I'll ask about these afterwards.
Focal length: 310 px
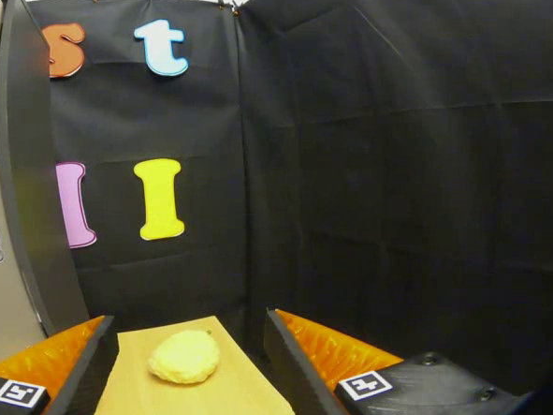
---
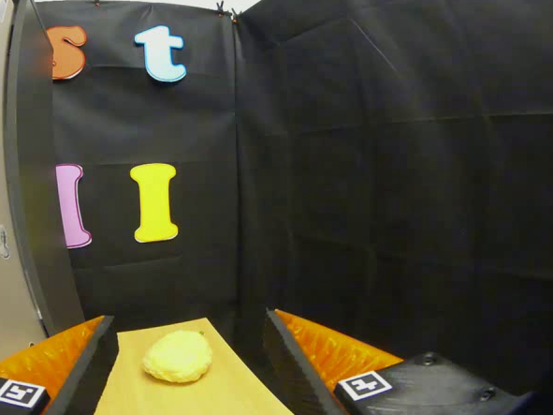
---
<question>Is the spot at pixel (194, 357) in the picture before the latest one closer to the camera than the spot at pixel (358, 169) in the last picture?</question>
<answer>Yes</answer>
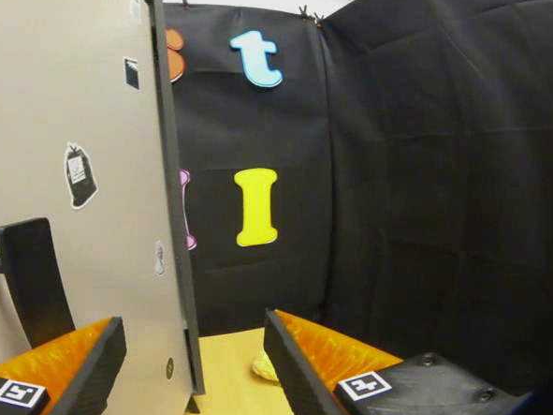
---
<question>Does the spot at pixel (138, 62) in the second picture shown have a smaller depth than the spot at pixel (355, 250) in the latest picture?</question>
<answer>Yes</answer>
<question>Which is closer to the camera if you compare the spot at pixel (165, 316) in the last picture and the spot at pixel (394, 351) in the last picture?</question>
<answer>The spot at pixel (165, 316) in the last picture</answer>
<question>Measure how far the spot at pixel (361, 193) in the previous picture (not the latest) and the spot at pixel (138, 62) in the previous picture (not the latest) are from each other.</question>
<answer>741 millimetres</answer>
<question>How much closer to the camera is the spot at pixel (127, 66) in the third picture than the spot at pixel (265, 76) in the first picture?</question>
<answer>567 millimetres</answer>
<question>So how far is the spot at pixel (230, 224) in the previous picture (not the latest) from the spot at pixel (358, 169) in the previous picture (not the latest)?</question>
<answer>479 millimetres</answer>
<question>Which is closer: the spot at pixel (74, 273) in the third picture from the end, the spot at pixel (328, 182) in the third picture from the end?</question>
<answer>The spot at pixel (74, 273) in the third picture from the end</answer>
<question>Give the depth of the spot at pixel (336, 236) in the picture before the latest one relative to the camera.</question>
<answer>700 millimetres</answer>
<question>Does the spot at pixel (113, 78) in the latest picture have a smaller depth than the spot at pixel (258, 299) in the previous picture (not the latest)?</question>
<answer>Yes</answer>
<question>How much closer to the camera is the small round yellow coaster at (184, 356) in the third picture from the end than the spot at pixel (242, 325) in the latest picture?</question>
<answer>440 millimetres</answer>
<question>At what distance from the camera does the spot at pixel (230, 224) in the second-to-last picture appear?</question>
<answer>949 millimetres</answer>
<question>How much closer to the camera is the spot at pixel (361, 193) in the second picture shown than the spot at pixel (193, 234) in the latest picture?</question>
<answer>187 millimetres</answer>
